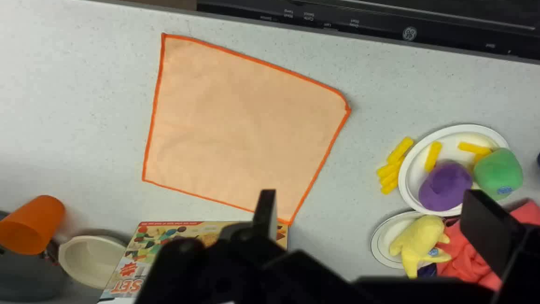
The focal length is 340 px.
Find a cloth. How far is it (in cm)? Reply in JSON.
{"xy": [248, 119], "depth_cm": 52.7}
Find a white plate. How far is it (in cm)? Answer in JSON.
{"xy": [478, 135], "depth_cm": 52.4}
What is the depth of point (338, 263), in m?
0.711
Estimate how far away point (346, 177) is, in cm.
58.5
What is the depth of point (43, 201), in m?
0.611
